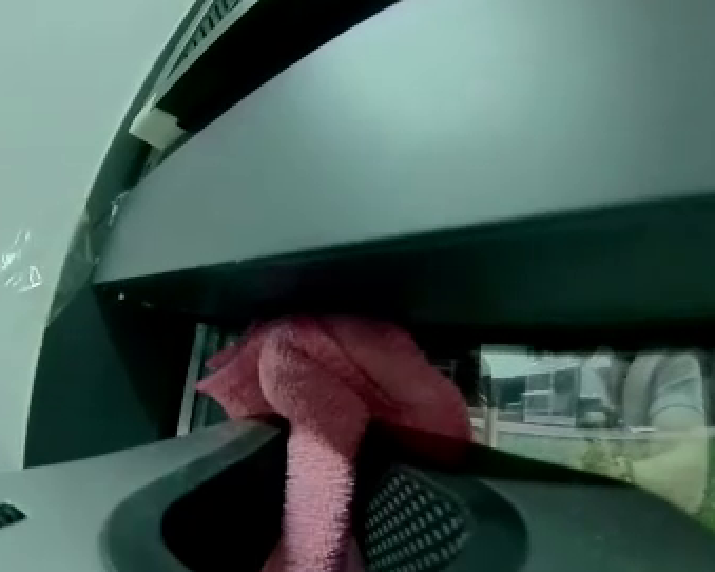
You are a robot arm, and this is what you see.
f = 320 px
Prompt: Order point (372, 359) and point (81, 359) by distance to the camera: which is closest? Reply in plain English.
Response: Measured from the camera, the closer of point (372, 359) and point (81, 359) is point (372, 359).

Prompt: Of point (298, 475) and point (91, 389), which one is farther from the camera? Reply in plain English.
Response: Of point (91, 389) and point (298, 475), the one sitting further away is point (91, 389).

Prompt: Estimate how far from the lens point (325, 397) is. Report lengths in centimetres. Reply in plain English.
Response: Along the camera's viewing axis, point (325, 397) is 9.7 centimetres out.

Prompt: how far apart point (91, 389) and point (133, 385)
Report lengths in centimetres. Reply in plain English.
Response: distance from point (91, 389) to point (133, 385) is roughly 2.7 centimetres

